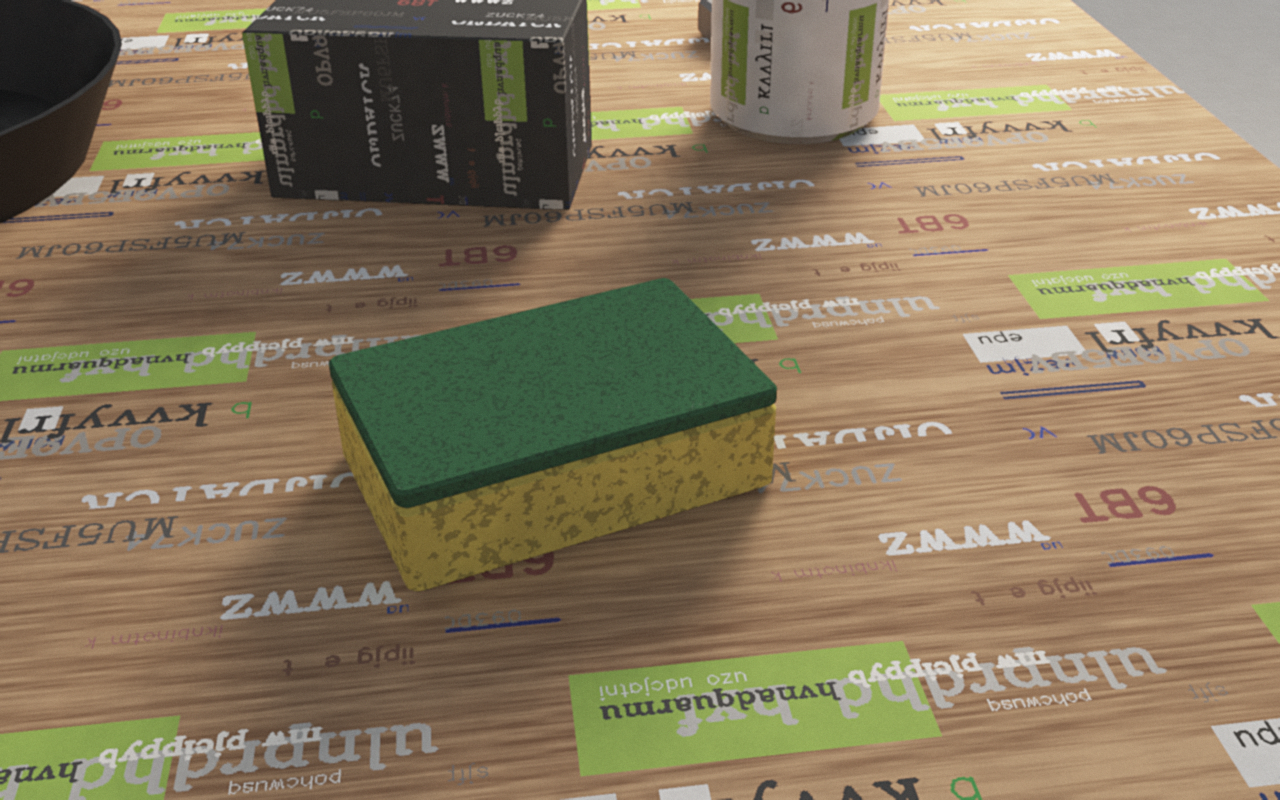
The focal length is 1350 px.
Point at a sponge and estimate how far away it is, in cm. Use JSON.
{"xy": [549, 428], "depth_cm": 36.7}
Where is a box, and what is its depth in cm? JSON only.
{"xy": [423, 100], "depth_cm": 53.5}
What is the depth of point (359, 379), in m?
0.39
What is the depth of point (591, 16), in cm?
75.7
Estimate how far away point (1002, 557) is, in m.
0.38
